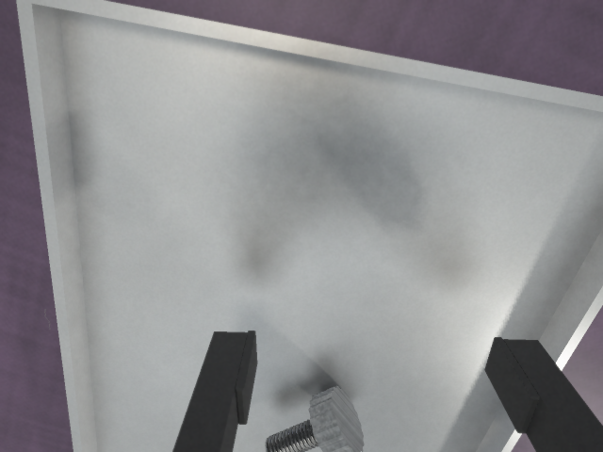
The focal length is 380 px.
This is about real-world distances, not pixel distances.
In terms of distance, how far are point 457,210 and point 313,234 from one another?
46mm

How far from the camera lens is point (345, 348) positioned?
0.469ft

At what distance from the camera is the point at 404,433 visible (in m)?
0.162

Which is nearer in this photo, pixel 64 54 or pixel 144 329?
pixel 64 54

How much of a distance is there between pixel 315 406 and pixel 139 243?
0.279ft

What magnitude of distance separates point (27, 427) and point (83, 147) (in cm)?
14.1

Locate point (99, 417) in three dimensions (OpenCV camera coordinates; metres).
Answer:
(-0.086, 0.082, 0.162)

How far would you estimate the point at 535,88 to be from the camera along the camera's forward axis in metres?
0.093

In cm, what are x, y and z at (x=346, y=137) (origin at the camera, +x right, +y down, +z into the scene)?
(1.3, -2.6, 10.9)

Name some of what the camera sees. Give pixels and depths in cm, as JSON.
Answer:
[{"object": "bolt", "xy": [327, 426], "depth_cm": 13.2}, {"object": "tray", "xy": [301, 225], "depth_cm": 12.2}]

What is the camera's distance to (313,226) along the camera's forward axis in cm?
12.2

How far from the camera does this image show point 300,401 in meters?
0.155

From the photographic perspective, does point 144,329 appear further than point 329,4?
Yes

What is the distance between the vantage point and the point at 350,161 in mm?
112

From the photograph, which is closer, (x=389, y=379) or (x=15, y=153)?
(x=15, y=153)

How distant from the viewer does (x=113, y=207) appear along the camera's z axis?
0.121 meters

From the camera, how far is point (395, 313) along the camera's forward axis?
0.135 meters

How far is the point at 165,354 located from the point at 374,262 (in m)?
0.088
